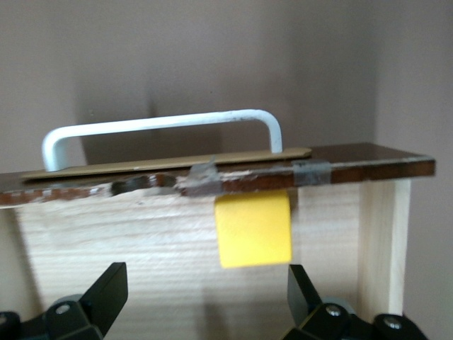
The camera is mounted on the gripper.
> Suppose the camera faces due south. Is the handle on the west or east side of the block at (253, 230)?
east
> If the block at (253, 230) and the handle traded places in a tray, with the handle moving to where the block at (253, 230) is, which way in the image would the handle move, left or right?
right
